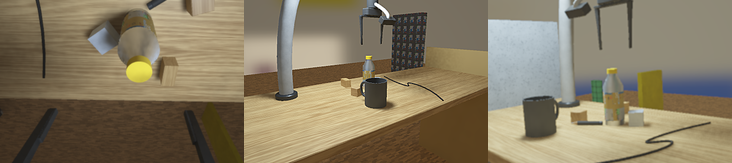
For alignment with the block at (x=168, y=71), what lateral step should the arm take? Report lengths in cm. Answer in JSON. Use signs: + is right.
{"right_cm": 8.0}

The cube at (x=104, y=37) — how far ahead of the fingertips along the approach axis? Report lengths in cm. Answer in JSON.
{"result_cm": 17.6}

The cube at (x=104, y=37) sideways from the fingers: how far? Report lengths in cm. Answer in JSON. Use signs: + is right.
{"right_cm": -4.6}

